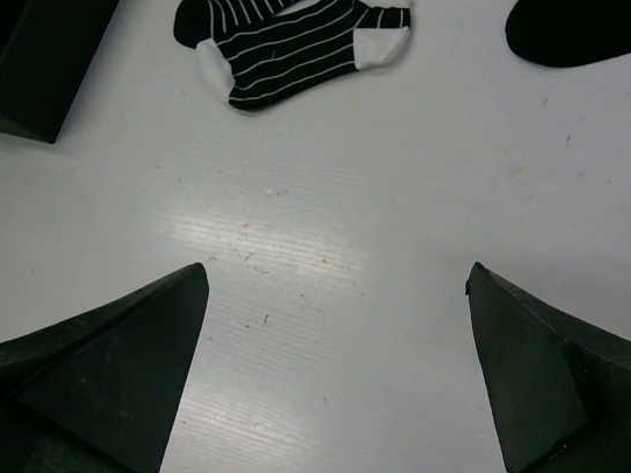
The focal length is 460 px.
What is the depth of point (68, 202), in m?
0.414
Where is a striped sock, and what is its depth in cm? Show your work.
Location: (257, 65)
Opposite edges: (214, 88), (409, 1)
Size in the image = √((409 - 214)² + (88 - 1)²) = 214 px
Actual size ≈ 18.8 cm
Depth = focal length · actual size / size in the image = 460 · 18.8 / 214 = 40.4 cm
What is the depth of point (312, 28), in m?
0.413
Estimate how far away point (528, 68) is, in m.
0.375
